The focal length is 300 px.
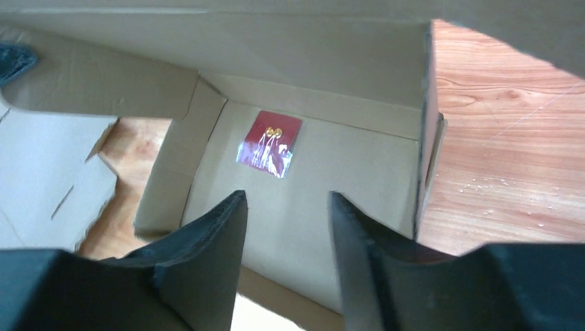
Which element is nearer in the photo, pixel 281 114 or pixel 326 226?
pixel 326 226

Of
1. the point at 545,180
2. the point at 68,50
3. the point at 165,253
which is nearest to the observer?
the point at 165,253

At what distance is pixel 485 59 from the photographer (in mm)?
290

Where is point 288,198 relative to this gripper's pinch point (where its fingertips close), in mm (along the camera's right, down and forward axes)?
(5, 21, 176)

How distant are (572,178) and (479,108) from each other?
3.65 inches

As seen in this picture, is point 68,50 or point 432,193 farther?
point 432,193

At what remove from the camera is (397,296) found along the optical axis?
0.184 ft

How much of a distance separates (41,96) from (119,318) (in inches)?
9.39

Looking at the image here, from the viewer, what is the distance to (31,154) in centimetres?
49.4

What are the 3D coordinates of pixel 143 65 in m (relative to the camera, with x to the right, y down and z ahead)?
(-0.135, -0.092, 0.273)

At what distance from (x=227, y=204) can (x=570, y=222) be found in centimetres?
28.4

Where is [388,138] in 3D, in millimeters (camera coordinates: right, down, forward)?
(102, -26, 305)

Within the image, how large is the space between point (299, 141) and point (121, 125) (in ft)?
0.929

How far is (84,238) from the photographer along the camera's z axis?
16.12 inches

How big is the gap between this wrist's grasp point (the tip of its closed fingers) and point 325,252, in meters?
0.171

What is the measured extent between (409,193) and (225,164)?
21.1 centimetres

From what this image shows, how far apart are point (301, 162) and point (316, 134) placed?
3.5cm

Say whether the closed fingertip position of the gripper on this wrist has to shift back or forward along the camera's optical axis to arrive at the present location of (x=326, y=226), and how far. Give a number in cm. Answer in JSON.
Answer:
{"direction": "forward", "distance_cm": 15.6}

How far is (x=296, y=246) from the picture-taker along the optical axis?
12.22 inches

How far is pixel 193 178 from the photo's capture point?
369 mm

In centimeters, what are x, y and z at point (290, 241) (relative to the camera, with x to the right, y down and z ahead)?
(0.1, 8.3, 31.4)

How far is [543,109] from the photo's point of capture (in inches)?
10.40

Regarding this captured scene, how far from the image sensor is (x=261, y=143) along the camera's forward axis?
353 mm

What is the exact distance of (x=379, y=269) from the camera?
0.066 m

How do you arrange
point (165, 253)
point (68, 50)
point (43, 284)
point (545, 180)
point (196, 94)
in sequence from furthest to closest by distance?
point (196, 94) > point (545, 180) > point (68, 50) > point (165, 253) > point (43, 284)

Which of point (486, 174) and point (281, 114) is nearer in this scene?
point (486, 174)

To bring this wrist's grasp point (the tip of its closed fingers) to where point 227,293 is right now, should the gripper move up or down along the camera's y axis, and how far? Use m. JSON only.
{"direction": "down", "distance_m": 0.027}
